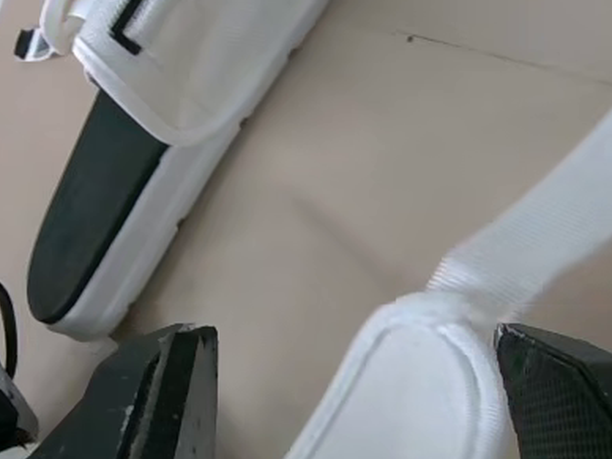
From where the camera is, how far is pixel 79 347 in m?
0.305

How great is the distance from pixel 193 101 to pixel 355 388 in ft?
0.441

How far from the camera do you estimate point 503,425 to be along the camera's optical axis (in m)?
0.100

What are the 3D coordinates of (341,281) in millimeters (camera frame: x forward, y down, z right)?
(199, 17, 12)

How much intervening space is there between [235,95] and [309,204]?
5.4 centimetres

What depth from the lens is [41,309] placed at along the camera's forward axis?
277 mm

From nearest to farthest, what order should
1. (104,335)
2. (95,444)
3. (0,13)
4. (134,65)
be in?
(95,444) → (134,65) → (104,335) → (0,13)

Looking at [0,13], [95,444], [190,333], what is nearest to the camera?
[95,444]

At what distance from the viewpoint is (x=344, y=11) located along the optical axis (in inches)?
9.31

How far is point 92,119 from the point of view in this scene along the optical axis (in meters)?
0.293

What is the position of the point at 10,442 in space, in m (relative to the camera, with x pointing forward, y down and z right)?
(0.227, 0.082, -0.114)

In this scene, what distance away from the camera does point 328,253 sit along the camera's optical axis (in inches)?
8.14

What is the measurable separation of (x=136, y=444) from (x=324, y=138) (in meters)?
0.173

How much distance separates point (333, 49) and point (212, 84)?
0.047 m

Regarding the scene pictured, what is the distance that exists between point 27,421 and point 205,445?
20.2 cm

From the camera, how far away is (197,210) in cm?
26.4

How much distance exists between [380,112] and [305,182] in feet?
0.121

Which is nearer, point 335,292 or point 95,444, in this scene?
point 95,444

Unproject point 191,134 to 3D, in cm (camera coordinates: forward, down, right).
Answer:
(23.7, -3.5, -4.3)

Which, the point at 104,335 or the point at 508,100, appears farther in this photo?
the point at 104,335

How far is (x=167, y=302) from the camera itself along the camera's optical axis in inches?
10.29

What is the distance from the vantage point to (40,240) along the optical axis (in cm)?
29.9

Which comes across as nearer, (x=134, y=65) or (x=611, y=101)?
(x=611, y=101)
